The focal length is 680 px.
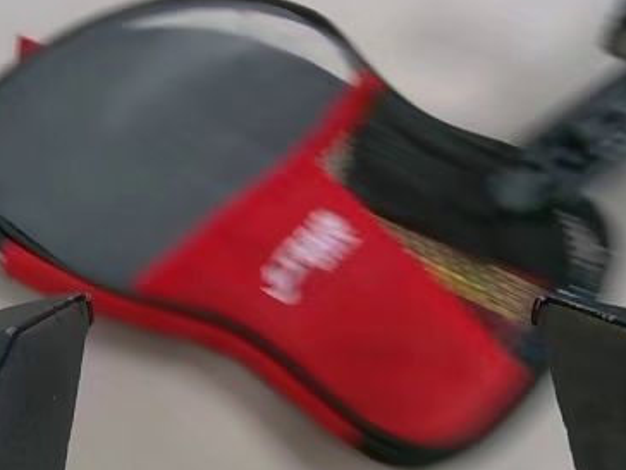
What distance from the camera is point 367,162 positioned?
27.8 centimetres

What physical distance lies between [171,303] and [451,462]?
103mm

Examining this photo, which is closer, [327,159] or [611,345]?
[611,345]

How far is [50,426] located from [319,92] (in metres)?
0.24

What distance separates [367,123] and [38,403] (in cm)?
22.8

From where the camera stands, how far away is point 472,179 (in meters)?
0.27

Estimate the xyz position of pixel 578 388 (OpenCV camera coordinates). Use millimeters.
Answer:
(36, 21, 96)

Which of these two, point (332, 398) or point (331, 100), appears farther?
point (331, 100)

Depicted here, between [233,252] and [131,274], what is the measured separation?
0.120ft

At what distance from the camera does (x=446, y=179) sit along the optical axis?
0.888 feet

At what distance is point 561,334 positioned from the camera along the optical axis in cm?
10.2

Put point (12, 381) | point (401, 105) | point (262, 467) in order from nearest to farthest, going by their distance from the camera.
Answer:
point (12, 381)
point (262, 467)
point (401, 105)

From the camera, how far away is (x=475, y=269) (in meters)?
0.25

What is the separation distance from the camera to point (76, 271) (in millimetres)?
235

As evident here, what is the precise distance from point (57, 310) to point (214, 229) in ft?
0.52

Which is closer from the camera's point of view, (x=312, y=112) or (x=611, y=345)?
(x=611, y=345)

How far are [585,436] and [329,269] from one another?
15.1 cm

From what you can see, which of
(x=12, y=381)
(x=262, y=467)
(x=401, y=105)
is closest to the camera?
(x=12, y=381)

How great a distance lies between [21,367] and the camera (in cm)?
7.3

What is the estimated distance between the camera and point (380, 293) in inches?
9.20

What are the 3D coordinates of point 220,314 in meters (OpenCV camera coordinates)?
(-0.031, 0.027, 0.226)

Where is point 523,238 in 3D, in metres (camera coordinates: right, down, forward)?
(0.077, 0.001, 0.255)

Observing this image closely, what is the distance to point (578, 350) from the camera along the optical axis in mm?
96
